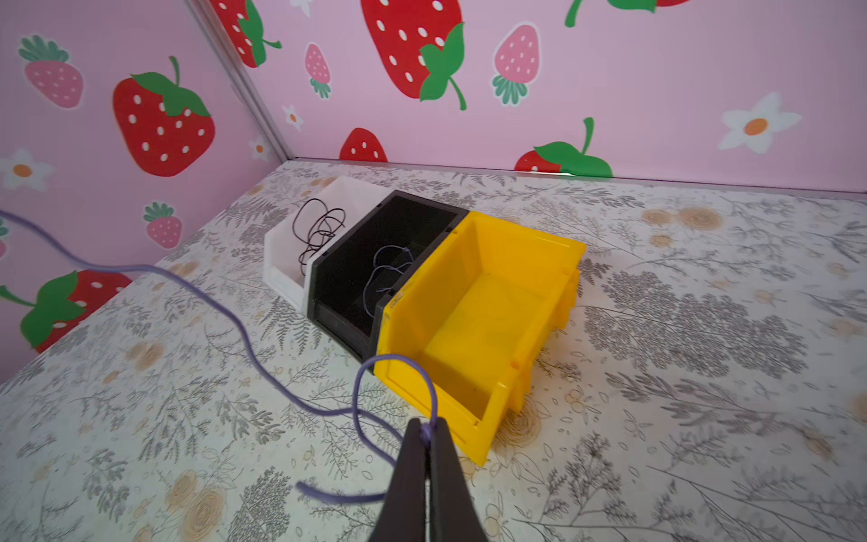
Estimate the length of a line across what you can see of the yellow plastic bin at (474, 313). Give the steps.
True size ~ 12.4 cm
Edge pixels: (402, 286), (535, 356)
Apparent size = sqrt((535 - 402)**2 + (356 - 286)**2) = 150 px
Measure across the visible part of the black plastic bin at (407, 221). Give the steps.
True size ~ 18.1 cm
Edge pixels: (327, 333), (417, 196)
Apparent size = sqrt((417 - 327)**2 + (333 - 196)**2) = 164 px
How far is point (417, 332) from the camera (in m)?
0.302
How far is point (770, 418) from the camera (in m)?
0.215
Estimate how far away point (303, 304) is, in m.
0.356
